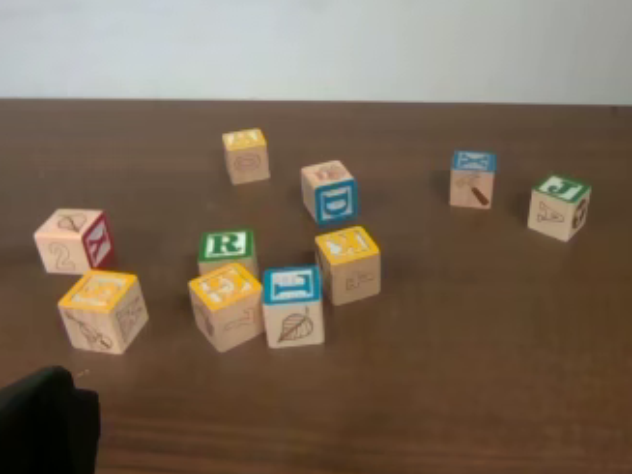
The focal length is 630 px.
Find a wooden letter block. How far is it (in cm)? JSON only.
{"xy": [346, 254], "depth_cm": 36.4}
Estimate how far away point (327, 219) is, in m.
0.448
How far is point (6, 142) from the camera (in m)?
0.565
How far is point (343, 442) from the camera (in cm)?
28.8
